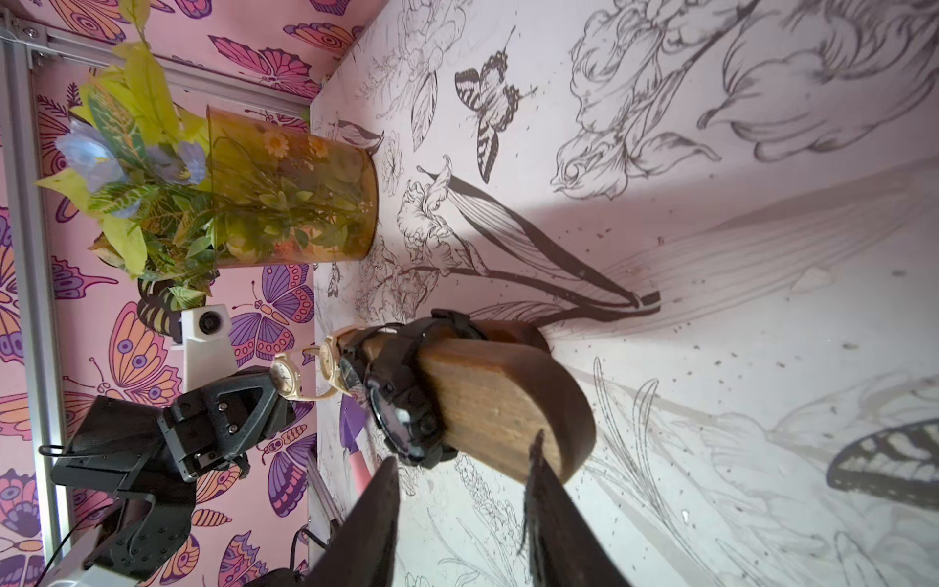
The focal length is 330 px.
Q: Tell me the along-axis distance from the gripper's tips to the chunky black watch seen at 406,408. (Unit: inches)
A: 2.1 in
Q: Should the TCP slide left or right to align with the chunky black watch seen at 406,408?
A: left
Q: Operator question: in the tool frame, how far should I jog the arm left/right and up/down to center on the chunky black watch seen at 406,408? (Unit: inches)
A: 1.1 in left, 1.1 in down
